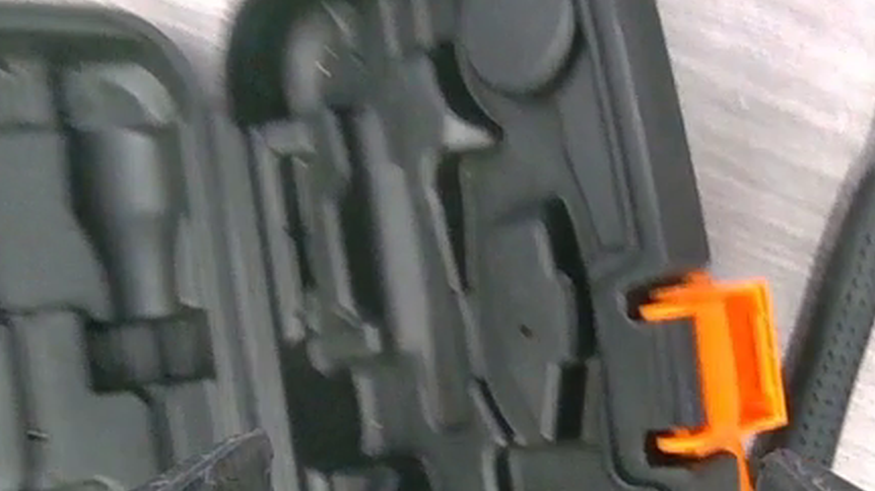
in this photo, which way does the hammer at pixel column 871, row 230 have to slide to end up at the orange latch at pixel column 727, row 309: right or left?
Left

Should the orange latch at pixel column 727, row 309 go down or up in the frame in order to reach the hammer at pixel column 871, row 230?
Up

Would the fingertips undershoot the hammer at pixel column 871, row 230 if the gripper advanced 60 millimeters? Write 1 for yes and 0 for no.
1

